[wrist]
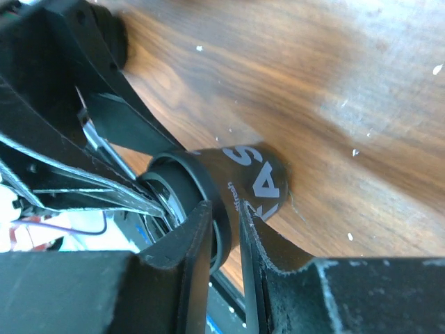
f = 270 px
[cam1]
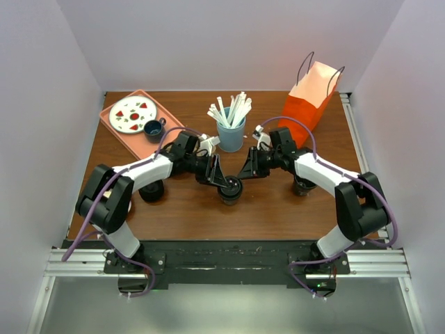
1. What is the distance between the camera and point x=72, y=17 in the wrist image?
roughly 14 centimetres
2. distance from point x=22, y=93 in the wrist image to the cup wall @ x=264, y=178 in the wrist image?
roughly 15 centimetres
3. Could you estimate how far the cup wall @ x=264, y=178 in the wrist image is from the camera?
roughly 19 centimetres
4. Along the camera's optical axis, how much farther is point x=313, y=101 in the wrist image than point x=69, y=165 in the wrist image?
roughly 5 centimetres
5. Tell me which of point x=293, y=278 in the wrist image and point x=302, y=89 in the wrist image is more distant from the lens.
point x=302, y=89 in the wrist image
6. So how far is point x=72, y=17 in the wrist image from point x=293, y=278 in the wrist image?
roughly 17 centimetres
